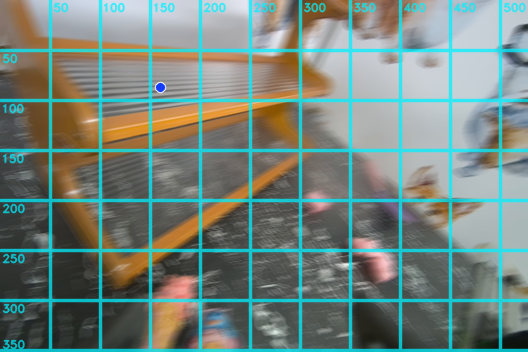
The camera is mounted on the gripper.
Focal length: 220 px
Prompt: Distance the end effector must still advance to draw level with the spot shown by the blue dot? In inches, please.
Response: 7.4 inches or so.

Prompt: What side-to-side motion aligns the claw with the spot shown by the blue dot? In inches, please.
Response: It's 3.8 inches left.

